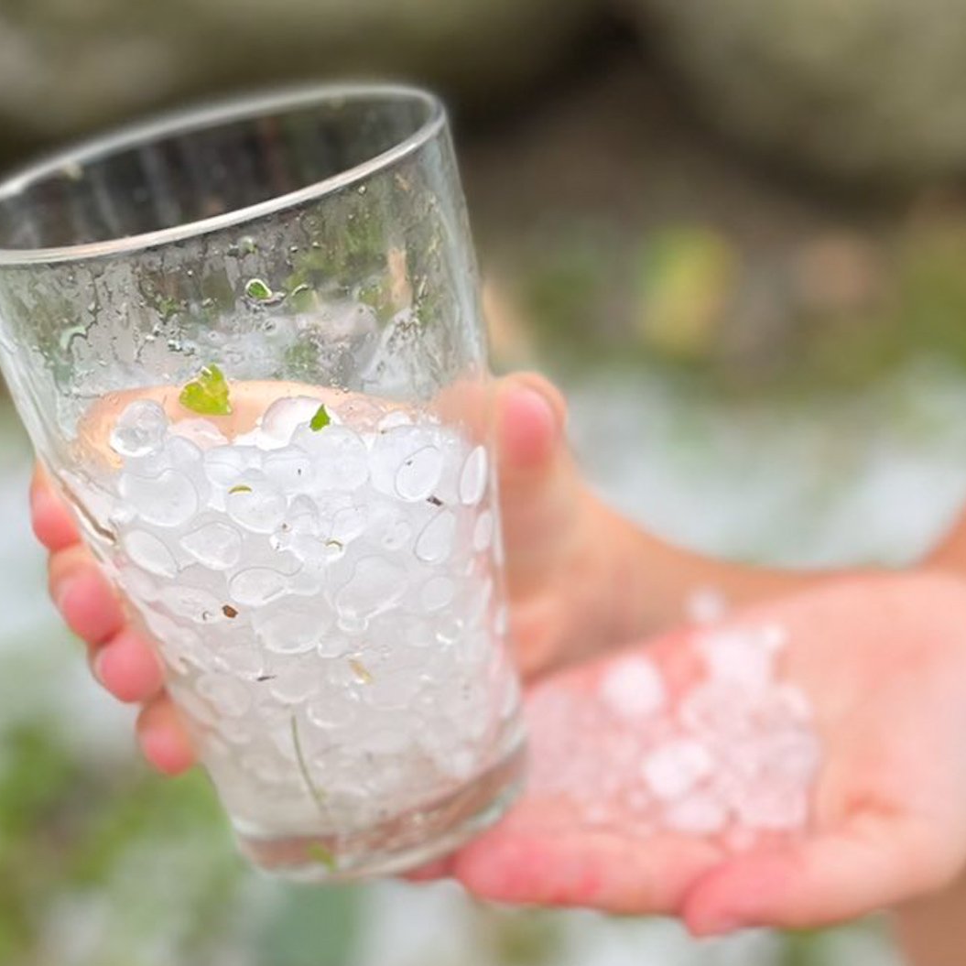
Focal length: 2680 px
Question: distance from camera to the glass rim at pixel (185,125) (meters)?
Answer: Estimated at 0.475 m.

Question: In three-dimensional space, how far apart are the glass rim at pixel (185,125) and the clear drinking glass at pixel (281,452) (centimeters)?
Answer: The distance is about 9.2 cm.

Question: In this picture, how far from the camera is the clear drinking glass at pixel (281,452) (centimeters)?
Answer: Around 40.8 cm.

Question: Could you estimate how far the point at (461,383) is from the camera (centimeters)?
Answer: The depth is 43.3 cm.

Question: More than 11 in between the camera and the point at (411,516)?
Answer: Yes.

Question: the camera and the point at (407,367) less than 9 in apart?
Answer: No.

